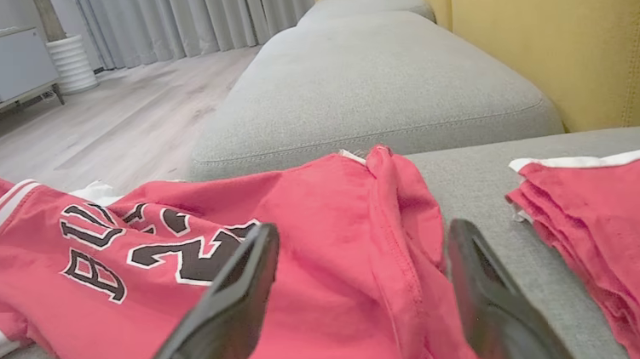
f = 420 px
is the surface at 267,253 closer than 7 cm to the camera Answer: No
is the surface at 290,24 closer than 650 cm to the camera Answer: Yes
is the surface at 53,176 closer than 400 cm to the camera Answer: Yes
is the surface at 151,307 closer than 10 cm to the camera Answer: No
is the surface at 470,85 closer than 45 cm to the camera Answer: No
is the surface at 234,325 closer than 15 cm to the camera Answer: Yes
